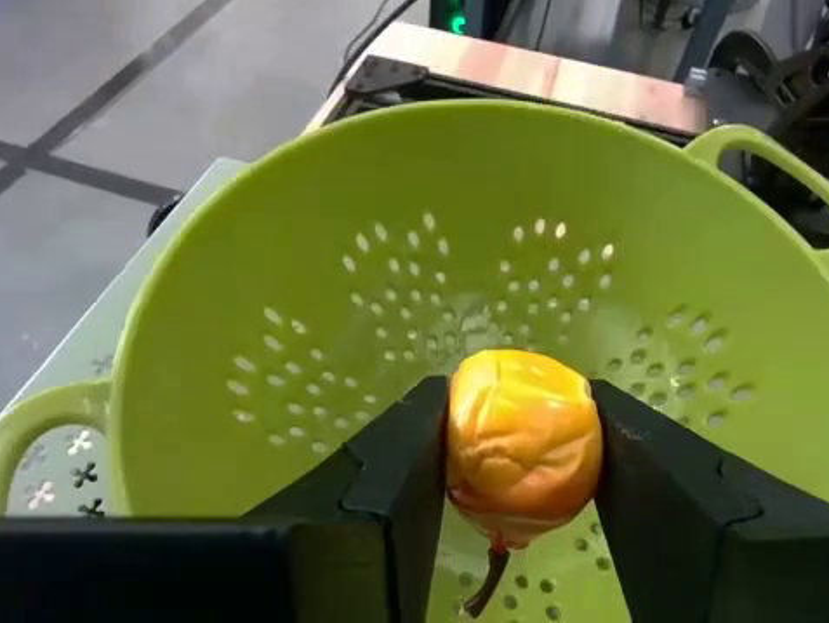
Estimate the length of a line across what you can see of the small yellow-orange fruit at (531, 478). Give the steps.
Actual size ≈ 2.5 cm
Edges: (445, 484), (601, 474)
Size in the image = √((601 − 445)² + (484 − 474)²) = 156 px
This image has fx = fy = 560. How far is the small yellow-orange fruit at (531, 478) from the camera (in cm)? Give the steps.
Distance from the camera = focal length × actual size / size in the image = 560 × 2.5 / 156 = 9.0 cm
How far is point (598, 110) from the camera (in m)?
0.54
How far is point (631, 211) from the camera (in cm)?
16.2
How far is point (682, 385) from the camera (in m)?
0.16
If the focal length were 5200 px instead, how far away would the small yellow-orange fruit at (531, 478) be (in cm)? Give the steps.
Distance from the camera = focal length × actual size / size in the image = 5200 × 2.5 / 156 = 83.3 cm
